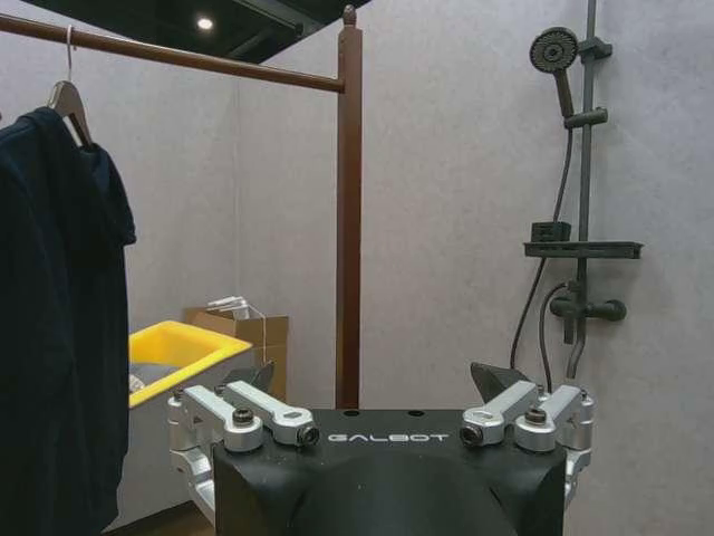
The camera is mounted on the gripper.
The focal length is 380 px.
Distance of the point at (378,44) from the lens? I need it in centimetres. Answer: about 144.2cm
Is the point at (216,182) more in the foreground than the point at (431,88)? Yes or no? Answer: no
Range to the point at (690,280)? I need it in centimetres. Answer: about 87.0cm
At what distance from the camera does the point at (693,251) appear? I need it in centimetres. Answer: about 86.6cm
